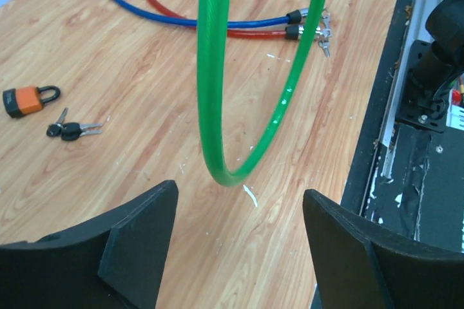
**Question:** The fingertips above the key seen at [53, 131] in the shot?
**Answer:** no

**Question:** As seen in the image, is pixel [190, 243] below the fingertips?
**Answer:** yes

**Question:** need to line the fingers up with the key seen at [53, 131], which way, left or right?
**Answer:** left

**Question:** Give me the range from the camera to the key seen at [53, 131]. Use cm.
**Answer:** 39 centimetres

